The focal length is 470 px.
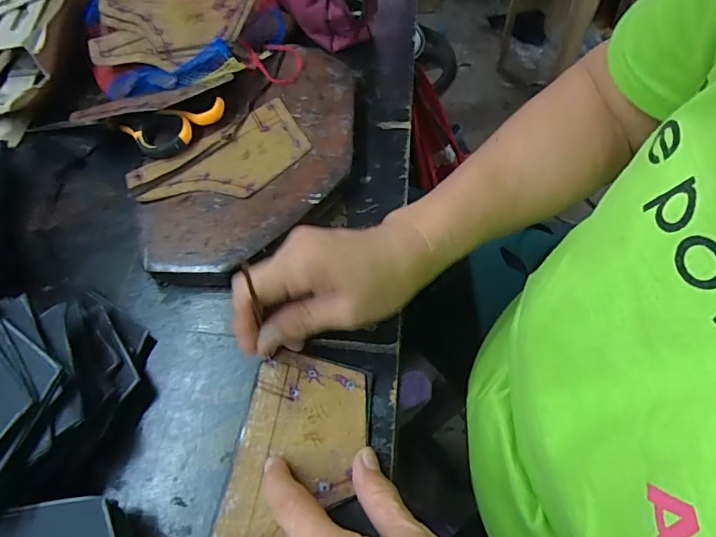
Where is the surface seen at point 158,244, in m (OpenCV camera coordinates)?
(-0.151, -0.018, 0.354)

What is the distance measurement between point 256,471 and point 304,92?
1.062 feet

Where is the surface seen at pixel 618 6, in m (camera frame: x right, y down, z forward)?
(0.845, -0.849, 1.522)

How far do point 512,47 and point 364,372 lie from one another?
5.203 feet

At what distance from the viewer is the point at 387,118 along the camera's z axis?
436 millimetres

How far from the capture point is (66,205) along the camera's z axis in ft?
1.322

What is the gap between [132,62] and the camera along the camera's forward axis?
1.413 ft

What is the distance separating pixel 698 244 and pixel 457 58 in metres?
1.645

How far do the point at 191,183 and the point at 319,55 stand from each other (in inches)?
7.54

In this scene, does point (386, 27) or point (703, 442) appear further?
point (386, 27)

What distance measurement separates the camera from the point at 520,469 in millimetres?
306

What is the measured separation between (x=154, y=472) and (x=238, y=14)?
389mm

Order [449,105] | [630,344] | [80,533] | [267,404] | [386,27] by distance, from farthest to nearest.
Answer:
[449,105], [386,27], [267,404], [80,533], [630,344]

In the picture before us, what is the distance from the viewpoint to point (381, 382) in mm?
305

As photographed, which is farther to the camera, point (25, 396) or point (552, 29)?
point (552, 29)

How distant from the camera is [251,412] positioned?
29.6cm

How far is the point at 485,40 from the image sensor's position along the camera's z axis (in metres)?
1.611

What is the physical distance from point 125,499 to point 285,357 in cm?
12.3

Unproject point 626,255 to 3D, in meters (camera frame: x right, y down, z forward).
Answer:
(0.118, -0.006, 0.206)

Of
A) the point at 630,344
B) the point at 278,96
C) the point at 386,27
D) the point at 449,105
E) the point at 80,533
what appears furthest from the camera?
the point at 449,105

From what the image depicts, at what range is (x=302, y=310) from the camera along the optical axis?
0.916 ft

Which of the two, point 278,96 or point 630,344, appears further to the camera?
point 278,96

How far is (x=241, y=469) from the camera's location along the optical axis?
0.277 metres
